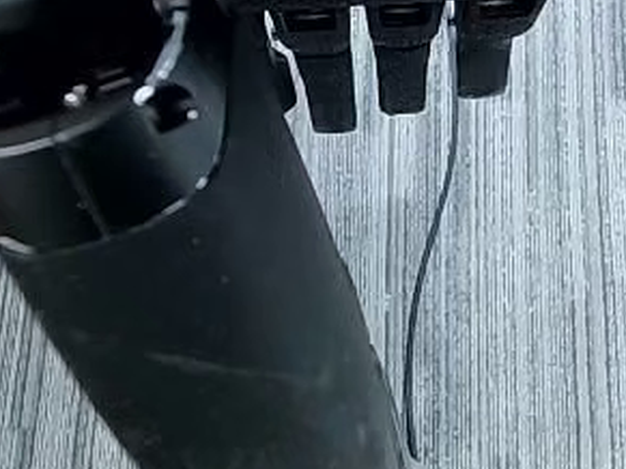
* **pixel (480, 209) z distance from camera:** 56.4 cm
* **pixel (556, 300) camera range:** 54.5 cm
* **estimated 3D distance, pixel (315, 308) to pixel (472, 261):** 49.7 cm
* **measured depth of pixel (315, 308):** 8.0 cm
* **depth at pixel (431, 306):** 55.8 cm
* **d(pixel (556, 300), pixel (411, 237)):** 13.0 cm
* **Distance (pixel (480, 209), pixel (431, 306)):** 9.5 cm
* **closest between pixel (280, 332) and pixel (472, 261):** pixel (280, 332)
